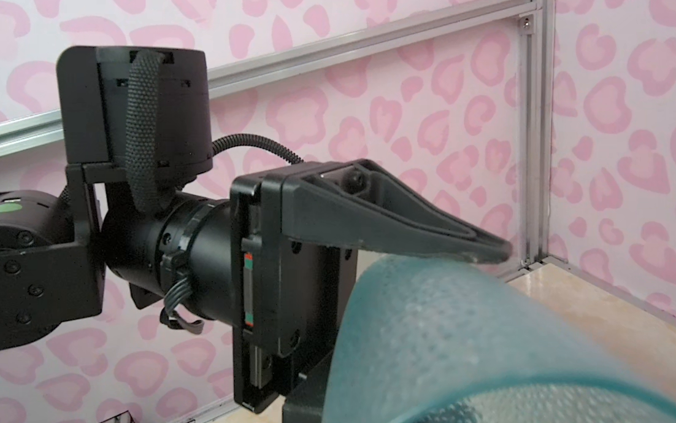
Please report the distance between the lens and the spot at pixel (114, 376). I need it in centimeters.
~55.9 centimeters
Is the spot at pixel (61, 301) more distant from the camera than 11 centimeters? (Y/N)
Y
Does the spot at pixel (253, 207) lie farther from the camera than the spot at pixel (613, 339)? (Y/N)
N
